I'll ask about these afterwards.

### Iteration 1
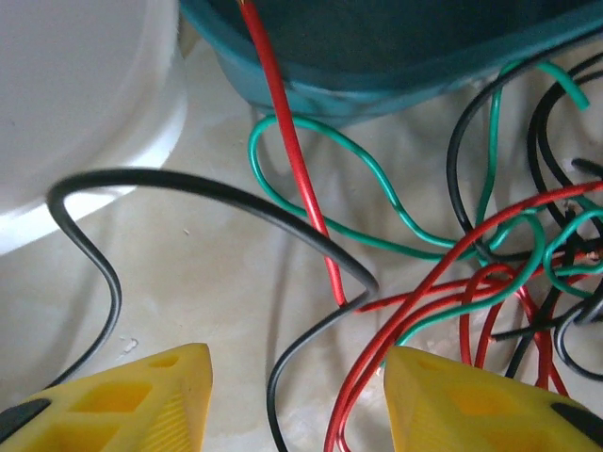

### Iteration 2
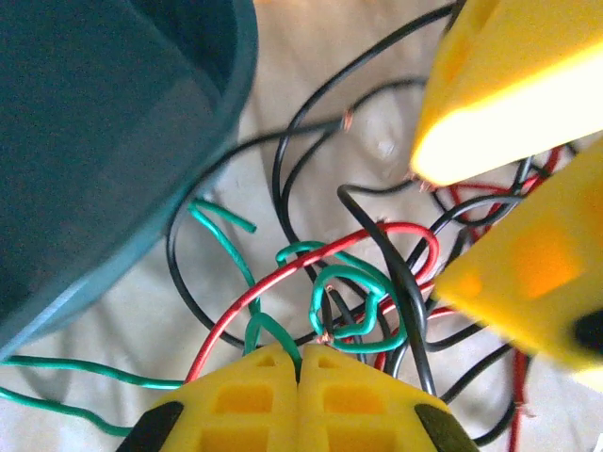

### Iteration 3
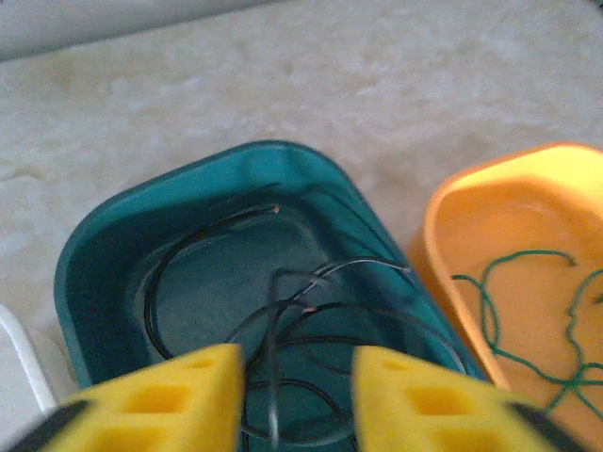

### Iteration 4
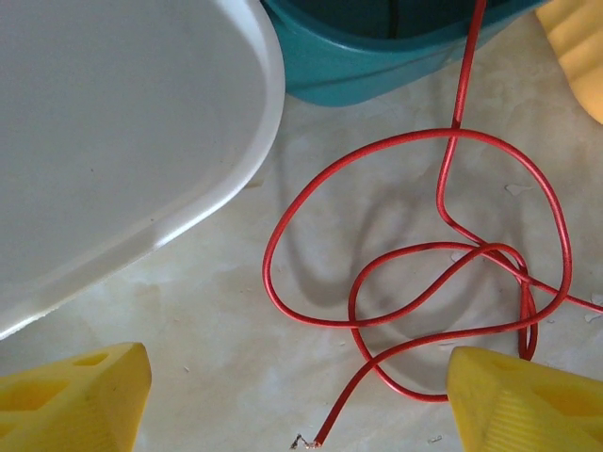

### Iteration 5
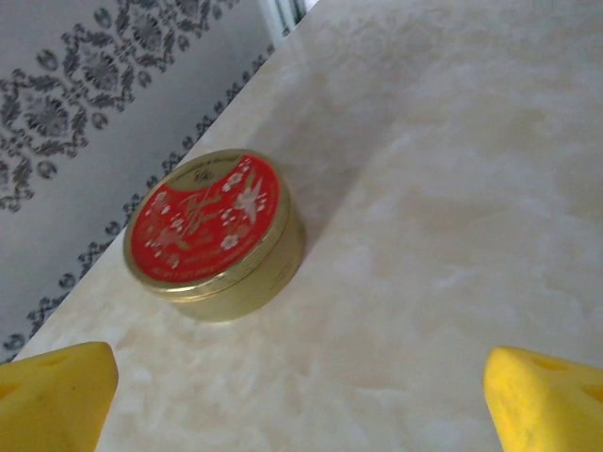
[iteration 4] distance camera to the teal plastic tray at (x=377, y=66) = 5 in.
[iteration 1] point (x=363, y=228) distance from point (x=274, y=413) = 3 in.
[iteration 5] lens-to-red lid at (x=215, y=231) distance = 8 in.
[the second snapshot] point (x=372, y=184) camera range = 6 in.
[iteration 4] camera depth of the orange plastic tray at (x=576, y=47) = 8 in.
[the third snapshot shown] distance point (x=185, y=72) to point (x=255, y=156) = 6 in.
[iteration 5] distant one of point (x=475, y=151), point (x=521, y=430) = Point (x=475, y=151).
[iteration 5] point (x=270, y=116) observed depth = 12 in.
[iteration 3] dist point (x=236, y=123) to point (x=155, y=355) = 7 in.
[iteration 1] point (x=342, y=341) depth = 6 in.
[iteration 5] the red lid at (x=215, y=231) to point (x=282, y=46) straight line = 11 in.
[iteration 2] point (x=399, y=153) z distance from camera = 7 in.
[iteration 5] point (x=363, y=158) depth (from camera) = 10 in.
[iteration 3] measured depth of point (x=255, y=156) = 9 in.
